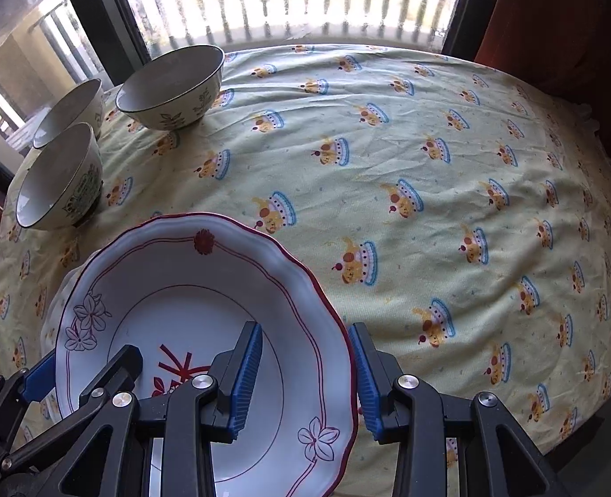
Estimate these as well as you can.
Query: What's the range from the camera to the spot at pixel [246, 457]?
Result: ~0.096 m
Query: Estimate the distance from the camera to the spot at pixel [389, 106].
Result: ~0.286 m
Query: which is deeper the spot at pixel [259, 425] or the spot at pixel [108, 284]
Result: The spot at pixel [108, 284]
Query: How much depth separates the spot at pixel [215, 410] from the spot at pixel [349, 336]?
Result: ~0.039 m
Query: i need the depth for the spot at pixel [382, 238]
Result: ~0.223 m
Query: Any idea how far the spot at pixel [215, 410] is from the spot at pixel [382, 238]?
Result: ~0.190 m
